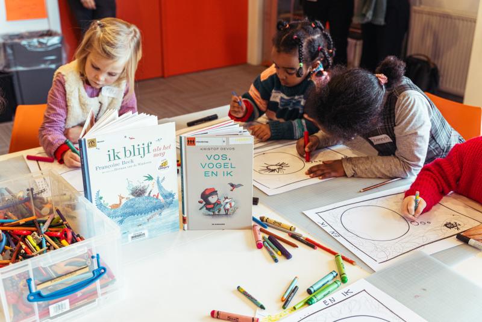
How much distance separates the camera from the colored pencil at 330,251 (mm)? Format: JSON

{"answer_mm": 1666}

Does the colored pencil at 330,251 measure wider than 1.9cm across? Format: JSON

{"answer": false}

